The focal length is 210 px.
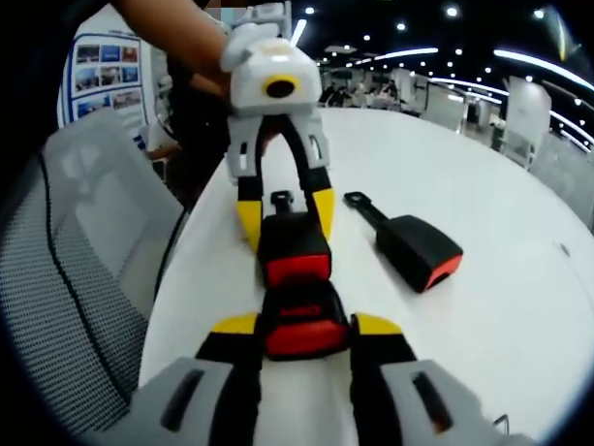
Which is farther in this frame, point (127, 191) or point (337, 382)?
point (127, 191)

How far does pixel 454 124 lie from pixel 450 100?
0.72m

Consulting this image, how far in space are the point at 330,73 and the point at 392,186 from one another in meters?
5.76

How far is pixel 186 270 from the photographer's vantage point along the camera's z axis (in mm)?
168

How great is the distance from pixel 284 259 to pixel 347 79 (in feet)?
19.33

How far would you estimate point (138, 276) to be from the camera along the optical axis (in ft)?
0.49

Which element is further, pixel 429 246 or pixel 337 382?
pixel 429 246

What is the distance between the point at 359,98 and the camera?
442.3 centimetres

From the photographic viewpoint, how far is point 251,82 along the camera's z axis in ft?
0.40

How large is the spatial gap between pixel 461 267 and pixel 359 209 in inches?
5.24

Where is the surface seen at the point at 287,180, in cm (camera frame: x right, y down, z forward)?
(-1.5, -6.4, 30.6)

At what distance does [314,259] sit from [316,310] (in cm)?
3.7

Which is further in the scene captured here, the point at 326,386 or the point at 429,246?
the point at 429,246

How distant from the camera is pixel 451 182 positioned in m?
0.30

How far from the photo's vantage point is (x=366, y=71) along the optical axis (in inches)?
163.96

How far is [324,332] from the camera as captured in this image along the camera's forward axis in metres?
0.10

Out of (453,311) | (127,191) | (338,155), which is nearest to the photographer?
(453,311)

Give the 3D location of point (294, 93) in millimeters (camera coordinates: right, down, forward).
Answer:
(-3, -103, 139)

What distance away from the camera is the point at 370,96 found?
434.1cm

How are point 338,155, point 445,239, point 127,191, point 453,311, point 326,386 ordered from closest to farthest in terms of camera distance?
point 326,386
point 453,311
point 445,239
point 127,191
point 338,155

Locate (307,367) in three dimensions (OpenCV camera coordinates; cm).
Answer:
(0.6, 8.7, 10.1)

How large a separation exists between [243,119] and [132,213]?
0.506 feet

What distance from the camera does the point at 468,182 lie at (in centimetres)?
30.3
